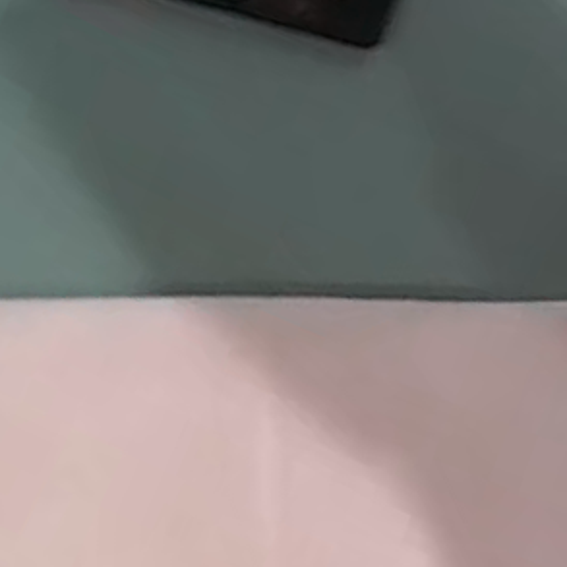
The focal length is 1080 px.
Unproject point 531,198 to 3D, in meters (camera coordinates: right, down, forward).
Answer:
(0.104, -0.036, 0.465)

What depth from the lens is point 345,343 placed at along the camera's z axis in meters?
0.394

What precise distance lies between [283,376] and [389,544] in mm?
68

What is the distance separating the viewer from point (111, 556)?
0.360 m

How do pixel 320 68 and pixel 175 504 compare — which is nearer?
pixel 175 504

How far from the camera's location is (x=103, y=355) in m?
0.380

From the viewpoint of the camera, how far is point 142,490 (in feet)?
1.203

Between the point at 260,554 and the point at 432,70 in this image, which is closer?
the point at 260,554

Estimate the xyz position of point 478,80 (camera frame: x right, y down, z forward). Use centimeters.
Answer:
(8.4, -8.7, 47.1)

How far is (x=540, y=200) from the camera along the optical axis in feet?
1.523

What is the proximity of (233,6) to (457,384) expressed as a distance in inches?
7.55

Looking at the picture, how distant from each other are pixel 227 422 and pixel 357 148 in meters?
0.145

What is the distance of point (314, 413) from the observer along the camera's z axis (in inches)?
15.06

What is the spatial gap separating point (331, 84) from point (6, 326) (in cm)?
17.6

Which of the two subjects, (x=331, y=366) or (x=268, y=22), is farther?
(x=268, y=22)

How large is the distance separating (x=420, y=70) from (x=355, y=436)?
0.174 m

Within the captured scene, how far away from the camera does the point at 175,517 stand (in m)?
0.365

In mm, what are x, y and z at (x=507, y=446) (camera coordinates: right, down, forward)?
(78, 57, 384)

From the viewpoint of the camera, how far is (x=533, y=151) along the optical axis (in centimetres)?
46.7

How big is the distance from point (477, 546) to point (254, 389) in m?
0.092

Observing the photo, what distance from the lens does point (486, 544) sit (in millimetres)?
370
